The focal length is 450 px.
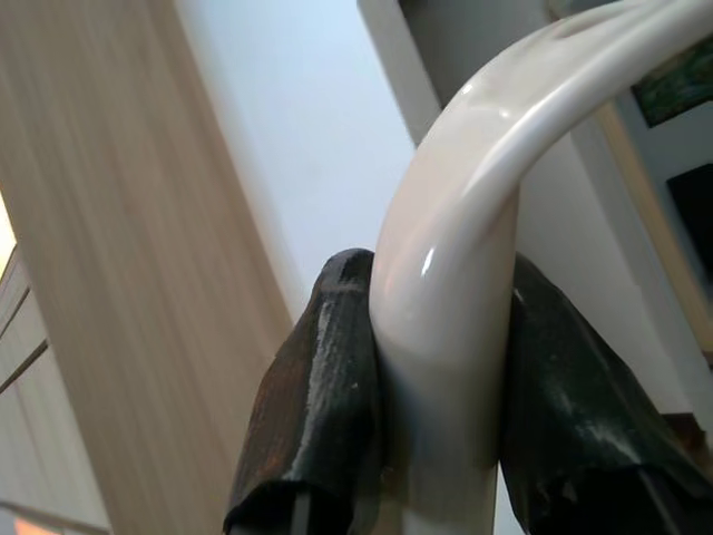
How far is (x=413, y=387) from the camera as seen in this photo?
0.062m

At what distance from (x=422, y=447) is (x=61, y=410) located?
0.863 metres

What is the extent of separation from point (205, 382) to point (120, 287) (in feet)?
0.762

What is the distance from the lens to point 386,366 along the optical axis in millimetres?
61

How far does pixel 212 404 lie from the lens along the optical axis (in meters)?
0.826

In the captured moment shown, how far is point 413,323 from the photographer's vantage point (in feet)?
0.197

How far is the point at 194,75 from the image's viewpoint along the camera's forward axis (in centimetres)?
104.6

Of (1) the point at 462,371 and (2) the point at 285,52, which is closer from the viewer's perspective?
(1) the point at 462,371

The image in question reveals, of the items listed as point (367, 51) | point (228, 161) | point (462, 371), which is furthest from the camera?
point (228, 161)

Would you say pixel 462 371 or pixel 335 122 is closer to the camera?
pixel 462 371

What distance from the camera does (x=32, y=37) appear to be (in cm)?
83.3

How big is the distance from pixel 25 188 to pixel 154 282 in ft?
0.854

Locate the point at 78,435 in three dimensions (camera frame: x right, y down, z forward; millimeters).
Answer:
(-447, 281, 699)

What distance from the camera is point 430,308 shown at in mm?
59

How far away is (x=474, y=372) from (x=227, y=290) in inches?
35.30

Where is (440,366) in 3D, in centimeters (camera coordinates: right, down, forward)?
(1.1, 1.5, 6.1)

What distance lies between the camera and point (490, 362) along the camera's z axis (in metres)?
0.063
